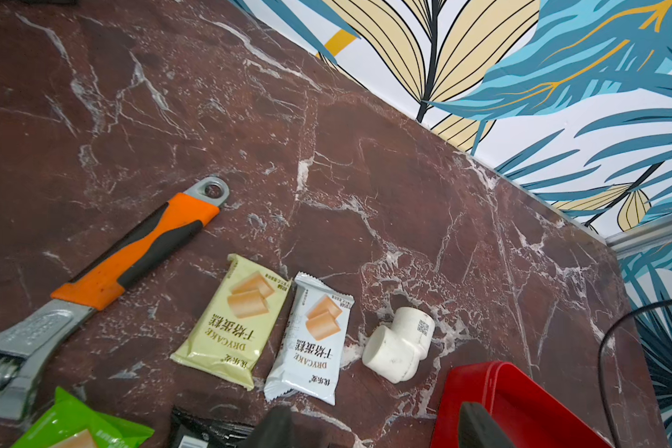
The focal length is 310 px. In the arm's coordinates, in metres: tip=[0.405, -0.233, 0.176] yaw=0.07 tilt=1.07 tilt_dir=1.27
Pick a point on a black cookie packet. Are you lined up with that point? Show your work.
Black cookie packet: at (205, 441)
Where the gripper would land if lowered vertically: (243, 415)
Offset right in the image ≈ -0.023 m
Offset up in the image ≈ -0.012 m
Image right, in the arm's axes = (cos(yaw), sin(yaw)) = (cos(0.07), sin(0.07)) = (0.998, 0.070)
Image up, in the arm's axes = (-sin(yaw), cos(yaw)) = (-0.070, 0.998)
Move = offset right * image right + offset up * image up = -0.023 * (0.998, 0.070) + (-0.012) * (-0.070, 0.998) = (-0.022, -0.014) m
New position = tip + move = (0.405, -0.233) + (-0.022, -0.014) = (0.383, -0.247) m
Distance to move = sqrt((-0.022)^2 + (-0.014)^2) = 0.026 m
Lined up (within 0.02 m)? 0.026 >= 0.02, so no
